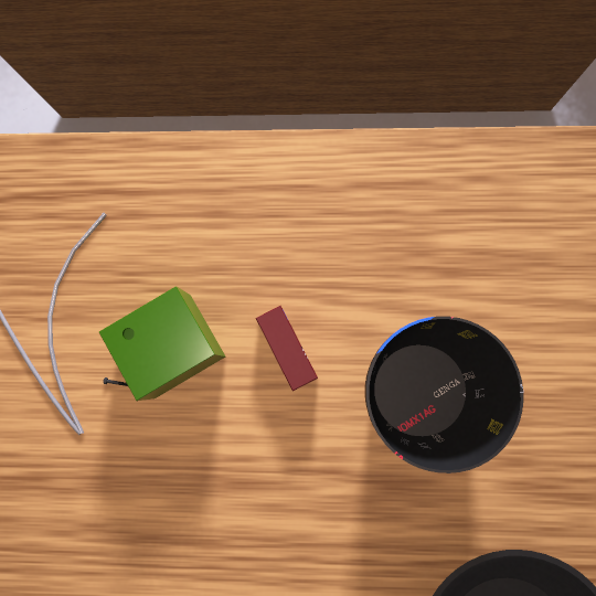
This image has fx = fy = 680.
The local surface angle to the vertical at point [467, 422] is 10 degrees.
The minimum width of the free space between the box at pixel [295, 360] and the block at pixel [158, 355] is 4 cm.
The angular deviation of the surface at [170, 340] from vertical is 90 degrees.
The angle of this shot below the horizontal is 83 degrees.
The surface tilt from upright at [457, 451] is 6 degrees.
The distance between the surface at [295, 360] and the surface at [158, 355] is 10 cm.
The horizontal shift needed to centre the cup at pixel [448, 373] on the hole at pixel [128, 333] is 22 cm.
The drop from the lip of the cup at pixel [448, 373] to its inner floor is 11 cm.
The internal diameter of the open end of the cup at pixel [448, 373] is 9 cm.
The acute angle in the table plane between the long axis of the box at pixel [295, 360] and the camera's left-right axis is 63 degrees.
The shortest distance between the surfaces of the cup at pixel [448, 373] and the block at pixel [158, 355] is 11 cm.
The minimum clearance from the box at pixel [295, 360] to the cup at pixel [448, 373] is 4 cm.
